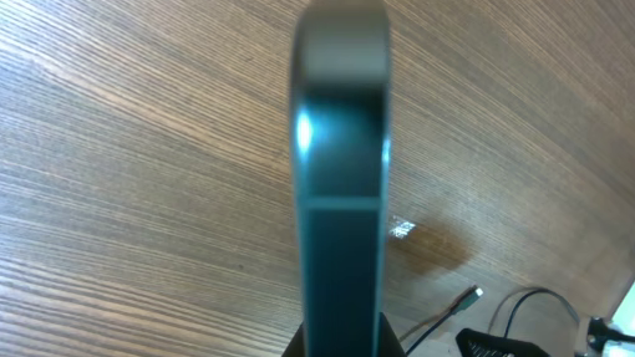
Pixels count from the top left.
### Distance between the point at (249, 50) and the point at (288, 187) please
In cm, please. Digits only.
10.9

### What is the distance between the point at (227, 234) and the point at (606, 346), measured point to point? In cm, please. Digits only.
32.4

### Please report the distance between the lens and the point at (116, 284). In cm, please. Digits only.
31.1

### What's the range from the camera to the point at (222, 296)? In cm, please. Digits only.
33.9

